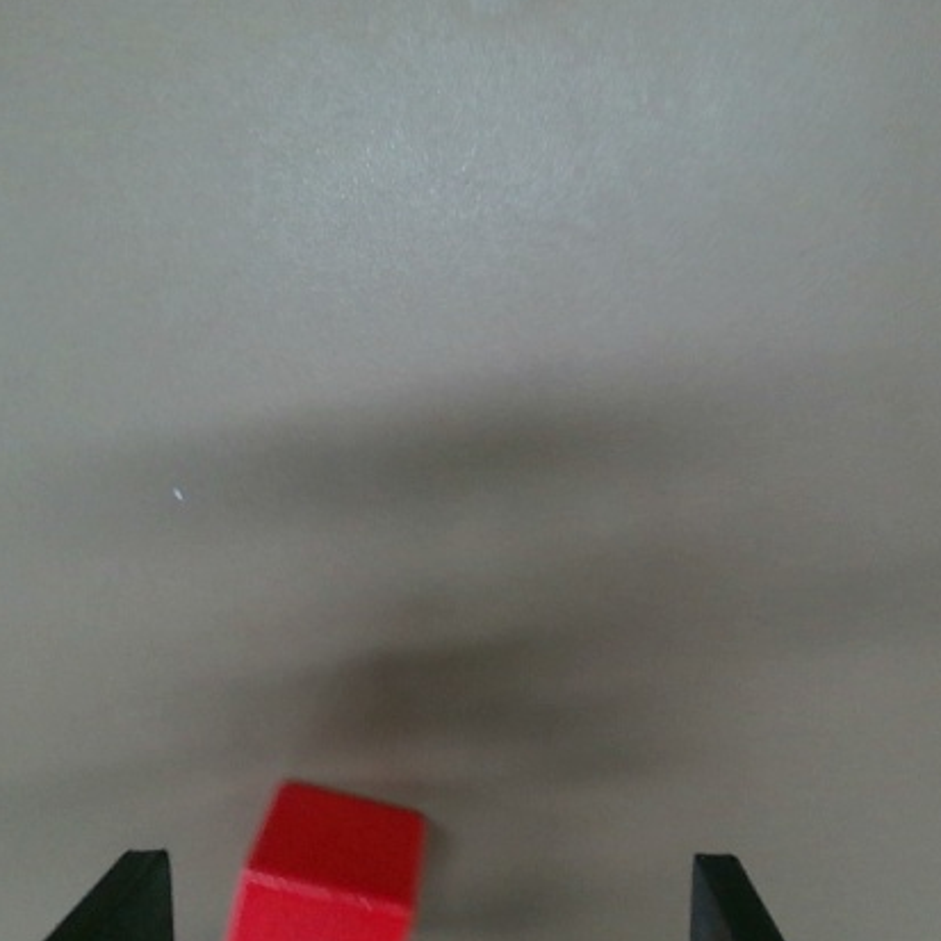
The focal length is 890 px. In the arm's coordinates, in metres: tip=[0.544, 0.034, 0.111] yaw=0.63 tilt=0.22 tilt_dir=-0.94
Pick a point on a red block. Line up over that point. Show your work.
Red block: pixel (326, 905)
Going straight down, the gripper lands at: (454, 642)
Gap right in the image: about -0.034 m
Gap up in the image: about -0.053 m
Image right, in the arm's axes = (cos(yaw), sin(yaw)) = (cos(0.63), sin(0.63)) = (0.808, 0.589)
Image up, in the arm's axes = (-sin(yaw), cos(yaw)) = (-0.589, 0.808)
Move = gap right * image right + gap up * image up = -0.034 * (0.808, 0.589) + (-0.053) * (-0.589, 0.808) = (0.004, -0.063) m
Goal = tip + move = (0.544, 0.034) + (0.004, -0.063) = (0.548, -0.029) m
Length of the move = sqrt(0.004^2 + (-0.063)^2) = 0.063 m
Already lined up (within 0.02 m)? 0.063 >= 0.02, so no
